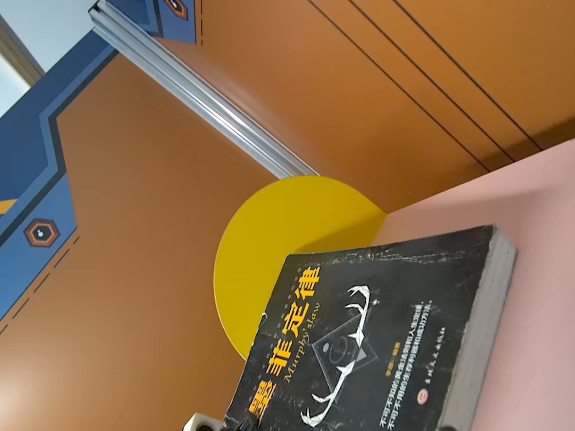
### So how far away from us is point (489, 362) in this picture? (Unit: millimeters)
141 mm

### So how far away from us is point (166, 113) in this picture? (Unit: millimeters)
699 mm

### So how far away from us is point (93, 22) in this picture? (Unit: millimeters)
691 mm

